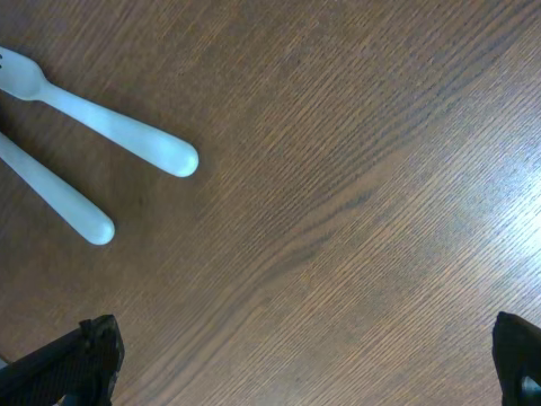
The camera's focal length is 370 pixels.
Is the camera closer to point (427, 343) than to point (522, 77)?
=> no
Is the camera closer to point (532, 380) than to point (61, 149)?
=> yes
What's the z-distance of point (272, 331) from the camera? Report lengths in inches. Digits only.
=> 9.9
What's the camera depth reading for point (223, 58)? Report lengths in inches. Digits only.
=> 8.7
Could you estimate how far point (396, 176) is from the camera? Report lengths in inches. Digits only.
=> 8.7
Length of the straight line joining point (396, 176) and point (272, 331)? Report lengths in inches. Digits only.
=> 5.2
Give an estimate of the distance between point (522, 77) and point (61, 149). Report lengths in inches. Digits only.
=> 11.4
